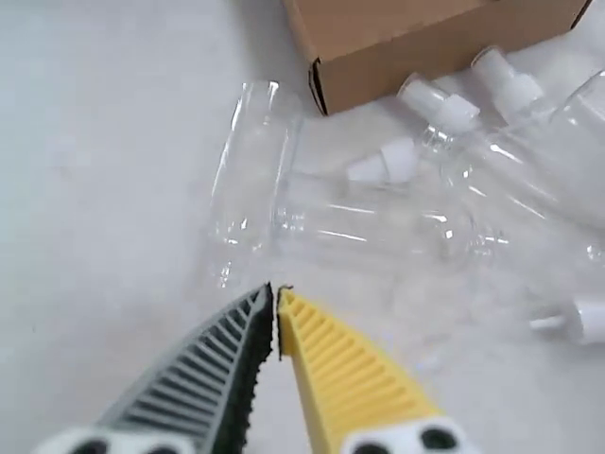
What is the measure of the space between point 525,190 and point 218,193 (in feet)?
0.561

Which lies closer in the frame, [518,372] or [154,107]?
[518,372]

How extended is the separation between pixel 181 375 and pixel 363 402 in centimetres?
3.9

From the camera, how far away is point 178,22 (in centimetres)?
30.0

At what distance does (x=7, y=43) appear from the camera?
329 millimetres

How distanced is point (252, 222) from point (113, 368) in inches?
4.48

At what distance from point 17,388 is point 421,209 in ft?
0.841

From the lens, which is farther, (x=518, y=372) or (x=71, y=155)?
(x=71, y=155)

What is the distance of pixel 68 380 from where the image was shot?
247mm

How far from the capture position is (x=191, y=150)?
0.272 m

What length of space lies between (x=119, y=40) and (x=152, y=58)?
0.033 m

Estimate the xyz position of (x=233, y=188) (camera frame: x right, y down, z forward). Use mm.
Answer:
(-43, -23, 259)

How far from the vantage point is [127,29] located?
308 millimetres

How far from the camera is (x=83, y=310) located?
0.257 m

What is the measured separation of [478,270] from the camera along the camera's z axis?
0.712ft

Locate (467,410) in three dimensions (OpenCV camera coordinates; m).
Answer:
(0.076, 0.086, 0.200)

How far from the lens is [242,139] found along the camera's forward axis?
0.266m

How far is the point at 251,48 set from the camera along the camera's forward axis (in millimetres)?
283

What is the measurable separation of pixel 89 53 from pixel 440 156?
256 mm

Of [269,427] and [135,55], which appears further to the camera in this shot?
[135,55]

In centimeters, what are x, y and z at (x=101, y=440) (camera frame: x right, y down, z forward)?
(-3.4, 3.6, 7.2)
